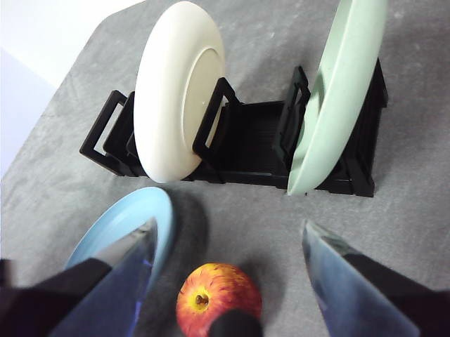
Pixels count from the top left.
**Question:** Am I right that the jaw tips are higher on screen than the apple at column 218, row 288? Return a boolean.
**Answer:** True.

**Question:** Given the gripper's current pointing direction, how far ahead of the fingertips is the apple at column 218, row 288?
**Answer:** Roughly 10.9 centimeters.

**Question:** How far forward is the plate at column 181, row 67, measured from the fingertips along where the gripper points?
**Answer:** Roughly 19.7 centimeters ahead of the tips.

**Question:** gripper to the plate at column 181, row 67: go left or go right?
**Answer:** Left, as far as I can tell.

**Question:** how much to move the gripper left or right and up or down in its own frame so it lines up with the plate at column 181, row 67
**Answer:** Move 4.5 centimeters to the left and 5.3 centimeters up.

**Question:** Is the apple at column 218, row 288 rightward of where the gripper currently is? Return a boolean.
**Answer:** False

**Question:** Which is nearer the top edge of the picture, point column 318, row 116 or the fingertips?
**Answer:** Point column 318, row 116 is closer to the top edge than the fingertips.

